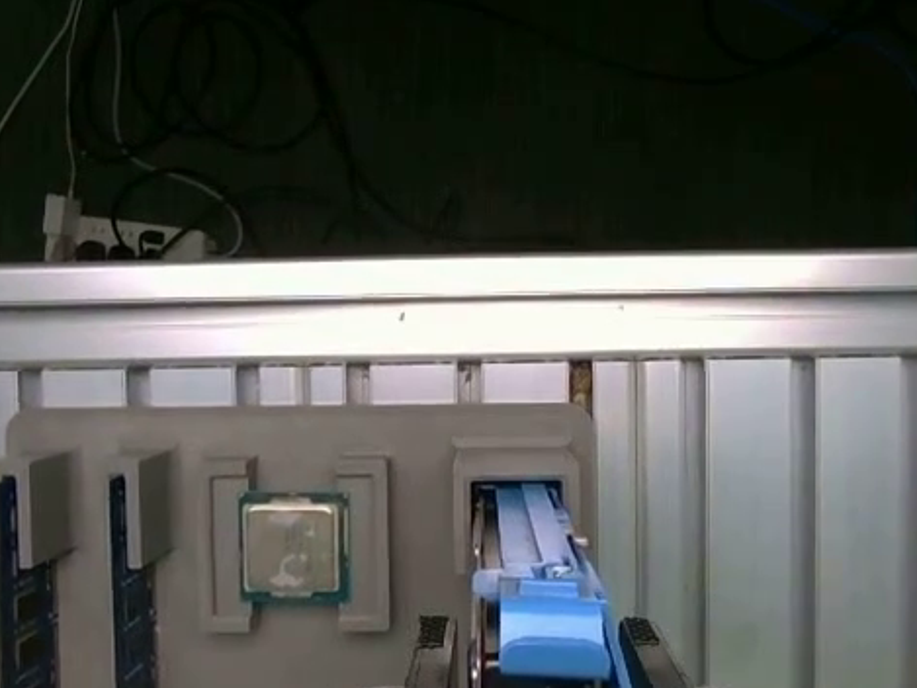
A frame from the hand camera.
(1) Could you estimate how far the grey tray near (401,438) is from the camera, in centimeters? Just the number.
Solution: 27.0
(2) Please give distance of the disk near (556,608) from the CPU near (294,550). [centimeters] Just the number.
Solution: 15.4
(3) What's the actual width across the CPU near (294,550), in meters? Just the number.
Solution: 0.036
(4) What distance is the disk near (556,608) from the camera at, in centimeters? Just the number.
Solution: 12.8
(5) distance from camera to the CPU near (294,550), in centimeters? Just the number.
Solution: 25.8
